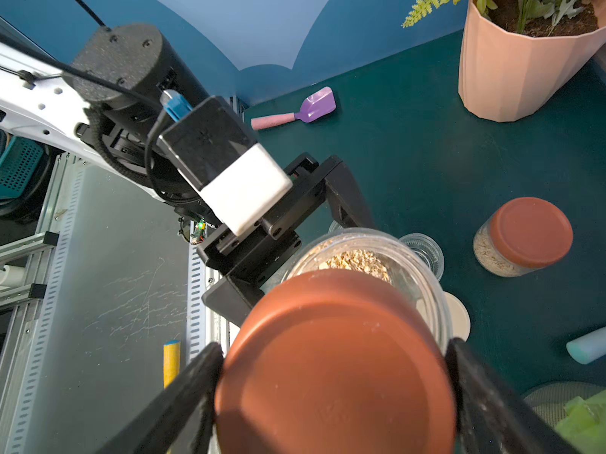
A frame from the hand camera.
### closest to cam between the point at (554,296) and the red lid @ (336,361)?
red lid @ (336,361)

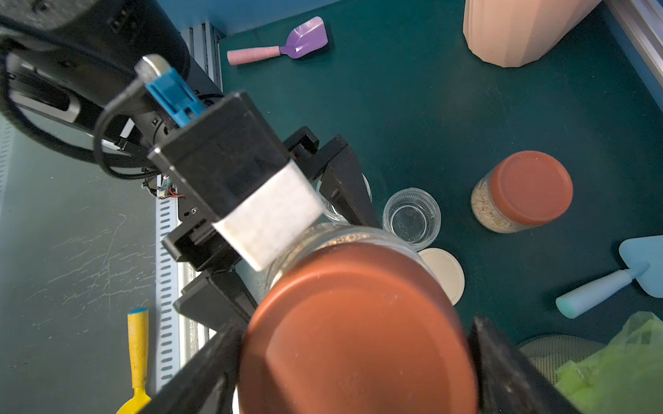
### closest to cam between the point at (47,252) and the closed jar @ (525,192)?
closed jar @ (525,192)

